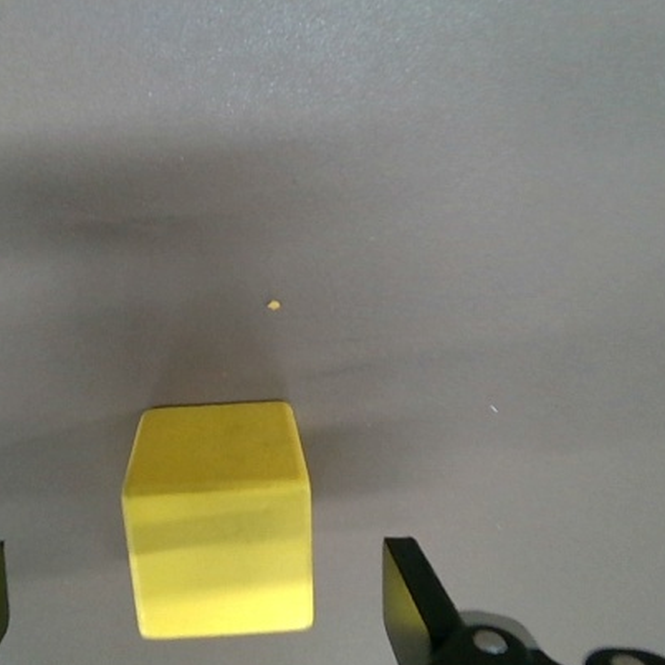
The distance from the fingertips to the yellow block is 0.4 in.
